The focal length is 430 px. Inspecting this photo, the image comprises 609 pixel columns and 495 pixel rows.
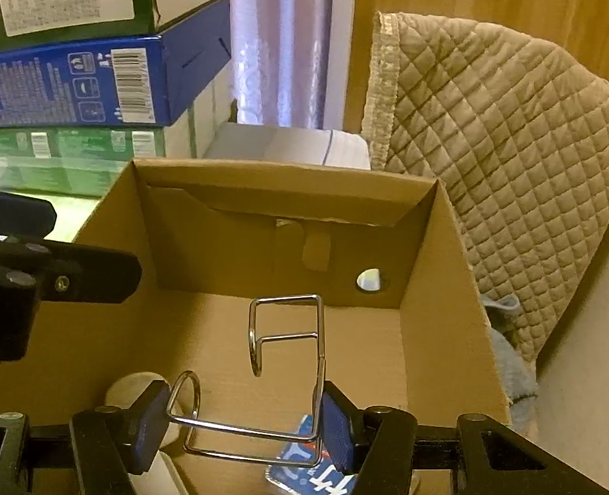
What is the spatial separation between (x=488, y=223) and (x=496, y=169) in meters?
0.082

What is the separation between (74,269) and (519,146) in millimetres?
559

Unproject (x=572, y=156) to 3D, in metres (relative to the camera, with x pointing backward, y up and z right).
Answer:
(-0.506, 0.131, 0.372)

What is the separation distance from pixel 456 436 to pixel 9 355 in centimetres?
10.0

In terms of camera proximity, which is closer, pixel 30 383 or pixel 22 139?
pixel 30 383

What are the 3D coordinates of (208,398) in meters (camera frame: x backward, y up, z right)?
(-0.285, -0.105, -0.065)

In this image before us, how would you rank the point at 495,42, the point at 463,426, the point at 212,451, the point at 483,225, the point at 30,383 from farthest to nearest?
the point at 483,225 > the point at 495,42 > the point at 212,451 > the point at 30,383 > the point at 463,426

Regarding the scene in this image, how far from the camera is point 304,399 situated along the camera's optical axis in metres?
0.291

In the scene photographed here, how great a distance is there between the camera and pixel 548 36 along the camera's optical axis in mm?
468

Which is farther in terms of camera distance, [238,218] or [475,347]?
[238,218]

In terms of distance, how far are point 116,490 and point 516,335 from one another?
0.764 metres

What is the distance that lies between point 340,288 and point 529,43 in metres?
0.405

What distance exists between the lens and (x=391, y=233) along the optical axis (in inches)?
11.88

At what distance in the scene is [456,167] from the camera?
20.90 inches

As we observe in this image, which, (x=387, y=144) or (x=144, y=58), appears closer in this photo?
(x=144, y=58)

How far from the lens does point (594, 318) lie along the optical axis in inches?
25.67

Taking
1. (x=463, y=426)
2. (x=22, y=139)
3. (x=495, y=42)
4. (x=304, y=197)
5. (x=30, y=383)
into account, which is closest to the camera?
(x=463, y=426)

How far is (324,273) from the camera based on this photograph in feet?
1.081

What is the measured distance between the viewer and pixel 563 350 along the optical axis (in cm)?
73.5

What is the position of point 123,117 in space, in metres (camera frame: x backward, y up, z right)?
(-0.375, 0.127, -0.168)

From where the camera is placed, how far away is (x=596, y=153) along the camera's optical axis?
19.46 inches

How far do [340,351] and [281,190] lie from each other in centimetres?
13.0

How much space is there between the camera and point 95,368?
235 mm
